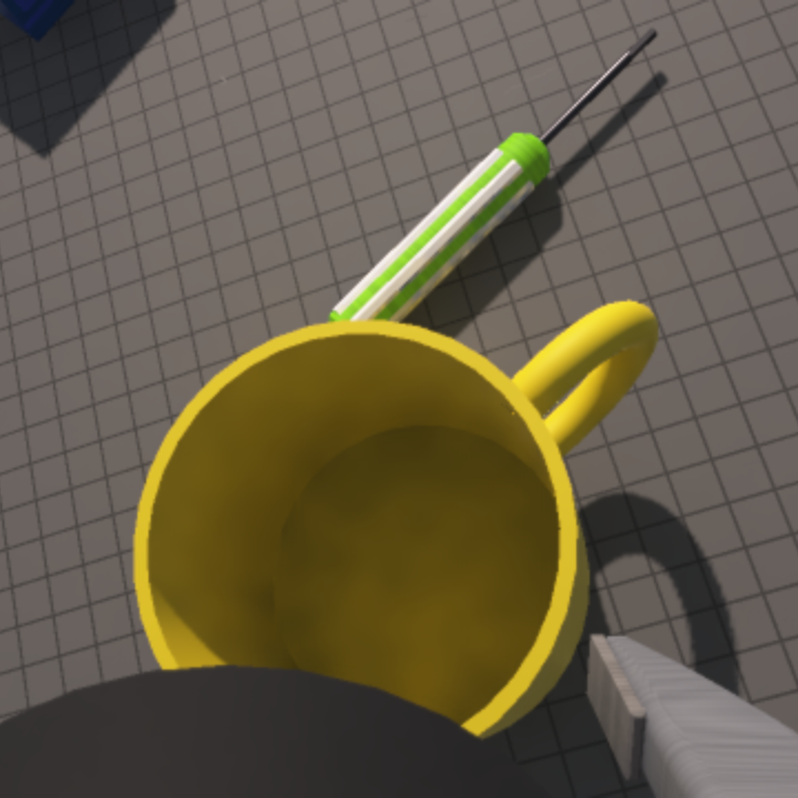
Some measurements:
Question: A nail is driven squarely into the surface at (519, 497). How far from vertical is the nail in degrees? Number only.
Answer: 0

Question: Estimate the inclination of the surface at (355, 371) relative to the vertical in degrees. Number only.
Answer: 0

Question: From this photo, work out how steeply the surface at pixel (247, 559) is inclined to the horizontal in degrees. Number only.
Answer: 90

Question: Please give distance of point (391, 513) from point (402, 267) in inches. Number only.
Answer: 2.6

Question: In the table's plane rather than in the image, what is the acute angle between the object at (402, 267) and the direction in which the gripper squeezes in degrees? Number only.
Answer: 43

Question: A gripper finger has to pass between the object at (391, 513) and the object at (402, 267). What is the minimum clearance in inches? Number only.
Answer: 0.8

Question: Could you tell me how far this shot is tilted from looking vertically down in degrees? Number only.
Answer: 20

